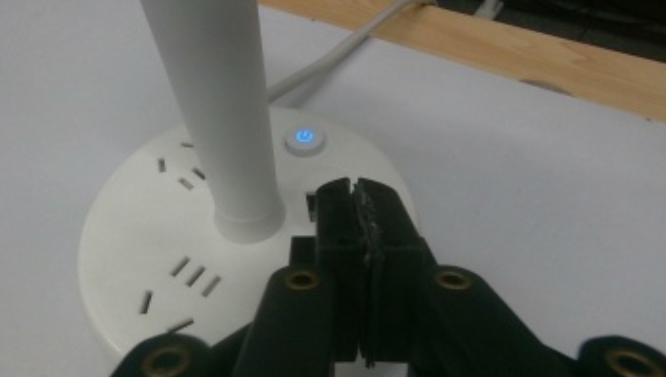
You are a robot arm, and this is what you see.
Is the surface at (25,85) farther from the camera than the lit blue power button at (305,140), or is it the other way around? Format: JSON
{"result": "surface at (25,85)"}
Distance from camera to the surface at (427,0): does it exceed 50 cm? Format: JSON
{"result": false}
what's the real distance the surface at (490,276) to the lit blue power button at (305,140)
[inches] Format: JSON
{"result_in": 3.5}
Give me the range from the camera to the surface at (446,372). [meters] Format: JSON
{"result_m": 0.066}
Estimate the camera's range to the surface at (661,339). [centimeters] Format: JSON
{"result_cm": 15.2}
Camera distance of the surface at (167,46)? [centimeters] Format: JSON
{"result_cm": 8.4}
